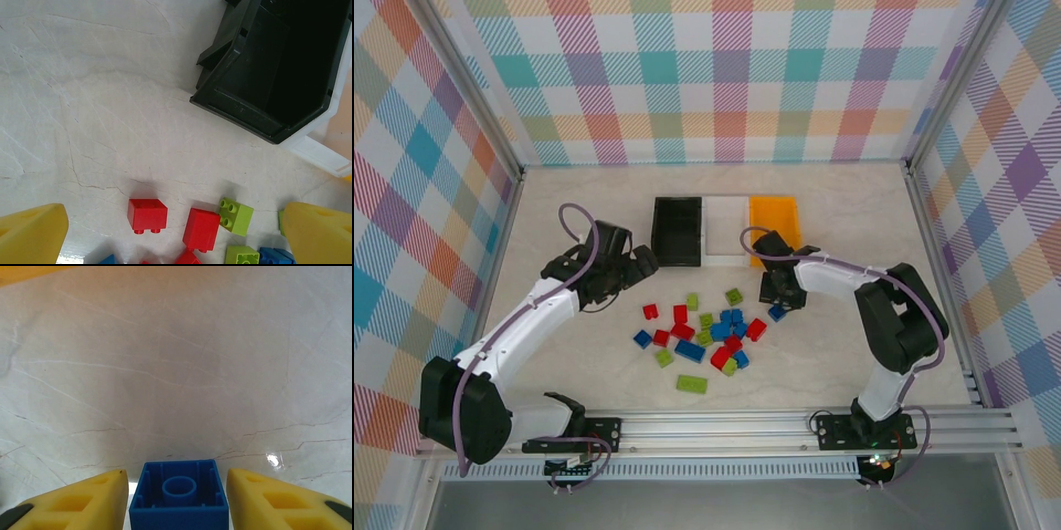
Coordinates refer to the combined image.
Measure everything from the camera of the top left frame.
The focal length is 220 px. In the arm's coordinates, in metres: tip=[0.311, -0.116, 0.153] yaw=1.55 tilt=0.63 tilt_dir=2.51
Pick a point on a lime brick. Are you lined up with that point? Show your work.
Lime brick: at (236, 215)
Where the gripper would land if lowered straight down: (121, 174)
Gap right in the picture ~ 0.114 m
Gap up in the picture ~ -0.047 m
Picture right, in the arm's axes = (cos(yaw), sin(yaw)) = (cos(1.55), sin(1.55)) = (0.021, 1.000)
Picture up, in the arm's axes = (-sin(yaw), cos(yaw)) = (-1.000, 0.021)
Move = gap right * picture right + gap up * picture up = 0.114 * (0.021, 1.000) + (-0.047) * (-1.000, 0.021) = (0.049, 0.113) m
New position = tip + move = (0.311, -0.116) + (0.049, 0.113) = (0.360, -0.003) m
Distance to move = sqrt(0.049**2 + 0.113**2) = 0.123 m
Lined up (within 0.02 m)? 0.123 >= 0.02, so no
